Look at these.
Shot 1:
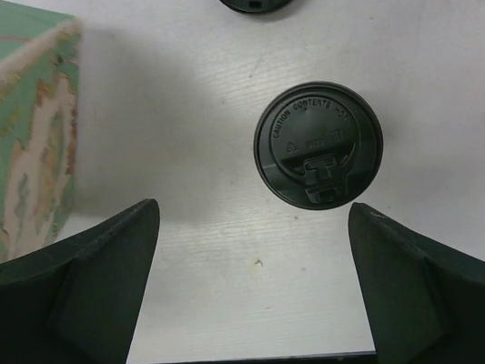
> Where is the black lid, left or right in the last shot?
right
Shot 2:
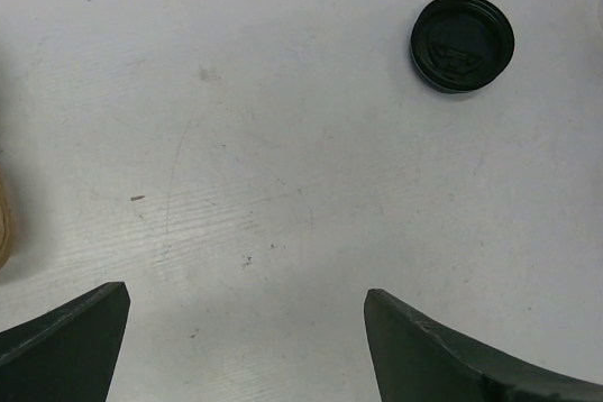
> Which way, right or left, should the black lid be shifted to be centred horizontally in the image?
left
